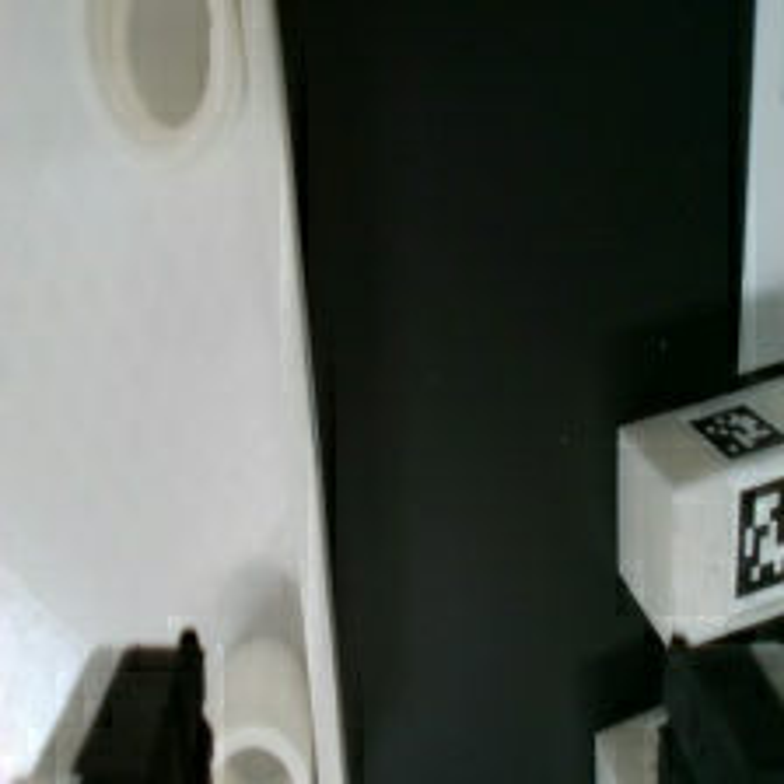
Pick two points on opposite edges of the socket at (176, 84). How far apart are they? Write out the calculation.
Real span ≈ 3.8 cm
Opposite edges: (85, 84), (243, 84)
Span in the image = 243 - 85 = 158 px
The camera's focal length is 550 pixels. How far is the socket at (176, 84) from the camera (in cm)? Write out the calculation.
Depth = focal length × real span / span in the image = 550 × 3.8 / 158 = 13.2 cm
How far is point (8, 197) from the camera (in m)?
0.140
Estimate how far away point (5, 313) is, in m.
0.145
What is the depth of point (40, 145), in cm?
13.9
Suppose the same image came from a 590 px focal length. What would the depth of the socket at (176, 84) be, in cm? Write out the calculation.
Depth = focal length × real span / span in the image = 590 × 3.8 / 158 = 14.2 cm
